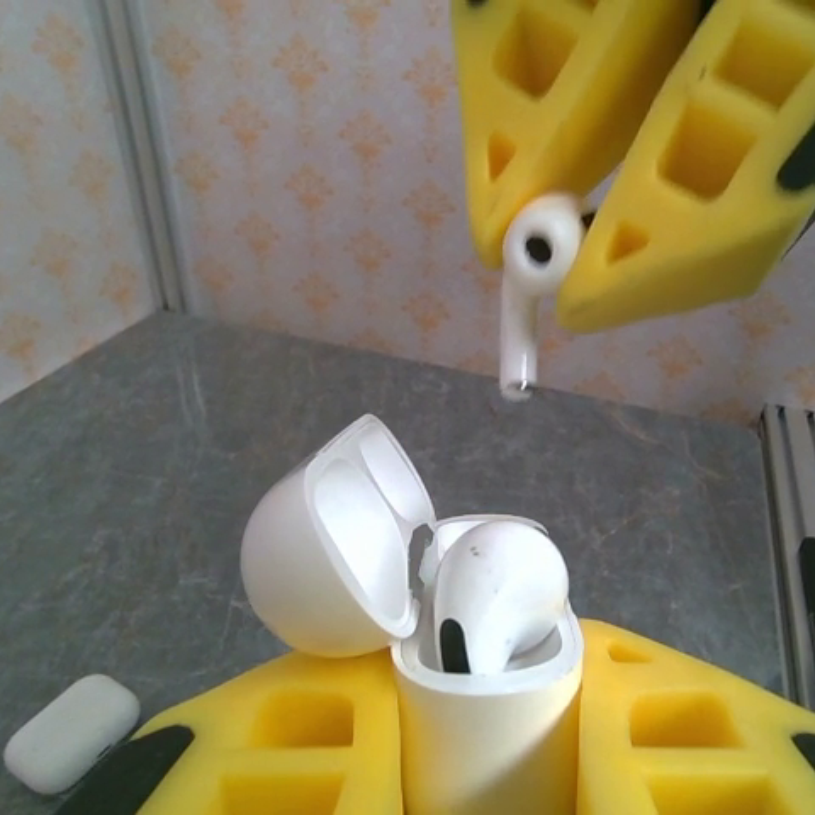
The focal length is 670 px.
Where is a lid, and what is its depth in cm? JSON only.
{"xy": [325, 552], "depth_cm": 6.2}
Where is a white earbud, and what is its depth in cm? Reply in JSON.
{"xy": [501, 578], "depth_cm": 7.1}
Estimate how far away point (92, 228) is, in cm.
72.6
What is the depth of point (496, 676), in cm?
6.6
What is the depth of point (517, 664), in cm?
7.1
